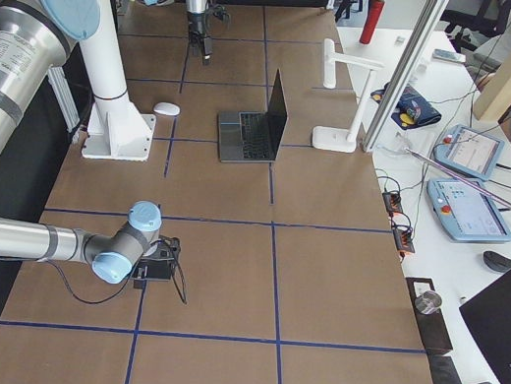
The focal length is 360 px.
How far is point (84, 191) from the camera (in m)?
1.32
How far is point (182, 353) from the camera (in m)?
0.99
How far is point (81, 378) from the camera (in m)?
0.95
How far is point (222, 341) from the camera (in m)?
1.01
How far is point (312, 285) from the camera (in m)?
1.11
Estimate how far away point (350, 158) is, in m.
1.42
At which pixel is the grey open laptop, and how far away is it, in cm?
(250, 137), 147.4 cm
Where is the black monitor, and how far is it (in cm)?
(490, 318), 91.3 cm
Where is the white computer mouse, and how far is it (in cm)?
(167, 108), 156.3 cm
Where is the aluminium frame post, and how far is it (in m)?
(430, 15), 1.017 m
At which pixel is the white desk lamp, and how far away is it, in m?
(328, 138), 1.454 m
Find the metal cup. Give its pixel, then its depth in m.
(427, 302), 1.081 m
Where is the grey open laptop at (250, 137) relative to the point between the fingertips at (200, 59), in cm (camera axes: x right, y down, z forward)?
19.8, 26.7, 10.3
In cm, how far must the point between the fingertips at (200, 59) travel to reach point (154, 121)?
31.4
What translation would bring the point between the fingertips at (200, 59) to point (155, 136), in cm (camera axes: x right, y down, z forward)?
-18.6, 26.0, 11.4
